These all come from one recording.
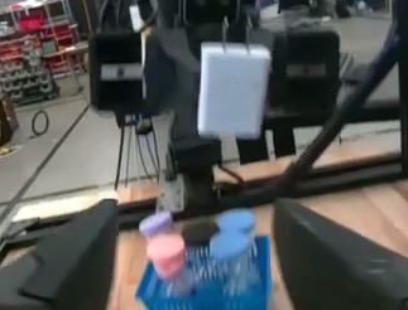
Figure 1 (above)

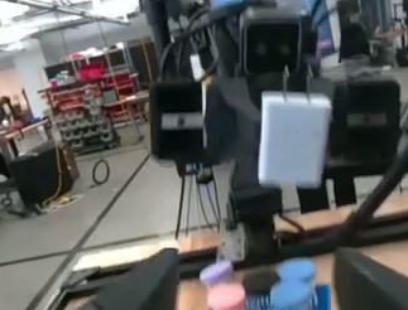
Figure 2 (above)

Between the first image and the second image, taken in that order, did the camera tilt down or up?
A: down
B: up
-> B
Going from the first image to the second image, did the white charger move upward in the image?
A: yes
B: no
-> B
